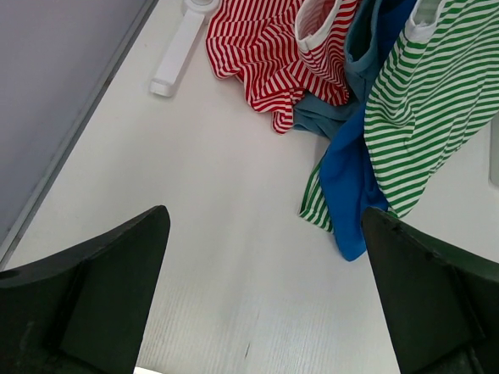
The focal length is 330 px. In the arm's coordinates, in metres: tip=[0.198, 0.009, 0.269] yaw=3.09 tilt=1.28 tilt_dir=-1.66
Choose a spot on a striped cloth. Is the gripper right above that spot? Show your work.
Striped cloth: pixel (466, 47)
Where the gripper would land: (239, 278)
Gap right in the picture ≈ 0.234 m
Gap up in the picture ≈ 0.236 m
Picture right, in the arm's axes = (cos(yaw), sin(yaw)) = (cos(3.09), sin(3.09)) = (-0.999, 0.052)
Picture up, in the arm's axes = (-sin(yaw), cos(yaw)) = (-0.052, -0.999)
Move = gap right × picture right + gap up × picture up = 0.234 × (-0.999, 0.052) + 0.236 × (-0.052, -0.999) = (-0.246, -0.224) m
Target = tip + move = (0.198, 0.009) + (-0.246, -0.224) = (-0.048, -0.215) m
Length of the move = √((-0.246)² + (-0.224)²) = 0.333 m
Lined up (within 0.02 m)? 0.333 ≥ 0.02, so no
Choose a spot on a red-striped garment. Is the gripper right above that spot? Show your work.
Red-striped garment: pixel (275, 35)
Where the gripper would land: (239, 278)
Gap right in the picture ≈ 0.035 m
Gap up in the picture ≈ 0.348 m
Picture right, in the arm's axes = (cos(yaw), sin(yaw)) = (cos(3.09), sin(3.09)) = (-0.999, 0.052)
Picture up, in the arm's axes = (-sin(yaw), cos(yaw)) = (-0.052, -0.999)
Move = gap right × picture right + gap up × picture up = 0.035 × (-0.999, 0.052) + 0.348 × (-0.052, -0.999) = (-0.053, -0.346) m
Target = tip + move = (0.198, 0.009) + (-0.053, -0.346) = (0.145, -0.337) m
Length of the move = √((-0.053)² + (-0.346)²) = 0.350 m
Lined up (within 0.02 m)? 0.350 ≥ 0.02, so no
